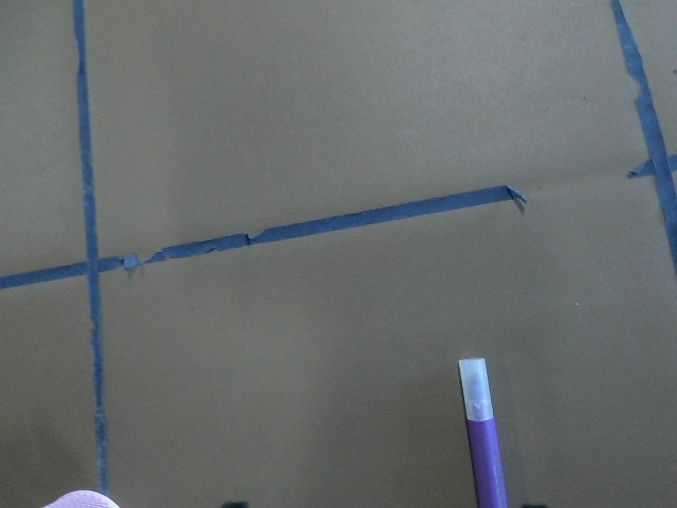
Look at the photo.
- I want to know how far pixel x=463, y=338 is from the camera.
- I'd estimate 31.1 cm.
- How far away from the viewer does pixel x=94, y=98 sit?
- The depth is 39.3 cm.
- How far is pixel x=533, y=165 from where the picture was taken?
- It's roughly 31.5 cm from the lens.
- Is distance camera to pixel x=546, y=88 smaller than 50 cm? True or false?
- true
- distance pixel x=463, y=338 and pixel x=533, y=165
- roughly 12.0 cm
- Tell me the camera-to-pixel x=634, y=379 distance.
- It's 28.8 cm away.
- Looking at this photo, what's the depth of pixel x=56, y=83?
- 40.3 cm or so.
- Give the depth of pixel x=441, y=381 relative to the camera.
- Approximately 31.1 cm.
